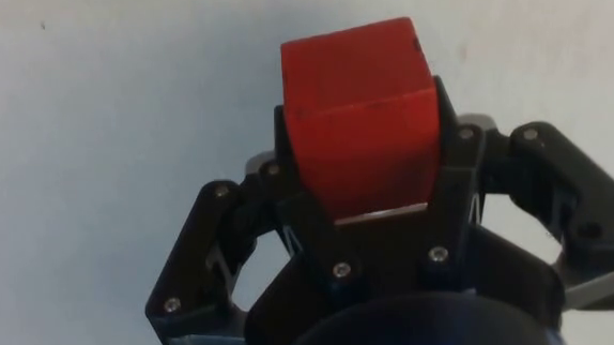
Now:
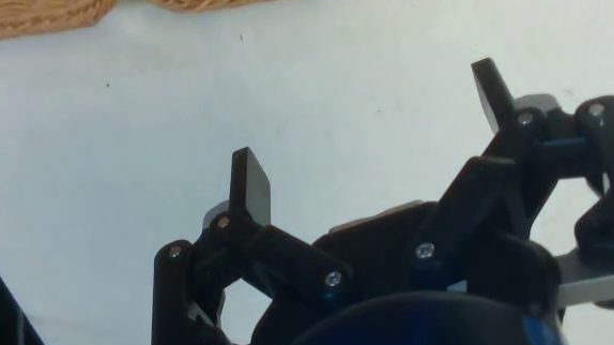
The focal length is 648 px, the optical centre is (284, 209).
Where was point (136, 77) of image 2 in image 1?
[87, 19]
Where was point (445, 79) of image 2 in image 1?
[536, 16]
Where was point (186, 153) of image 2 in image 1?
[165, 129]
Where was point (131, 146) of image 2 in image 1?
[89, 118]
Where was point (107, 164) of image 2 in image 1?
[59, 144]
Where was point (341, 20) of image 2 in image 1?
out of view
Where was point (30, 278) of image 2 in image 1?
out of view
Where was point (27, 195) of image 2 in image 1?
out of view
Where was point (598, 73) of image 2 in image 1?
out of view
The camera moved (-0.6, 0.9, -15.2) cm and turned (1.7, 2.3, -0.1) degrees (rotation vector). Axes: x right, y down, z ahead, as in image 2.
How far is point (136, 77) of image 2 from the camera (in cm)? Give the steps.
Match in image 1: (87, 19)
Lens distortion: small
With the camera's turn undone = (87, 19) rotated by (-1.7, -2.3, 0.1) degrees = (60, 37)
Disparity in x = 60 - 136 = -76 px
Pixels from centre = 60 - 284 = -224 px
Depth = (focal length · move right - pixels from centre · move ahead) / disparity = (648 · (-0.6) - (-224) · (-15.2)) / (-76) = (-388.8 - 3404.8) / (-76) = -3793.6 / (-76) = 49.9 cm
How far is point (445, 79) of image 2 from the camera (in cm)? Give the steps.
Match in image 1: (536, 16)
Lens distortion: small
With the camera's turn undone = (536, 16) rotated by (-1.7, -2.3, 0.1) degrees = (505, 40)
Disparity in x = 505 - 445 = 60 px
Pixels from centre = 505 - 284 = 221 px
Depth = (focal length · move right - pixels from centre · move ahead) / disparity = (648 · (-0.6) - 221 · (-15.2)) / 60 = (-388.8 - (-3359.2)) / 60 = 2970.4 / 60 = 49.5 cm
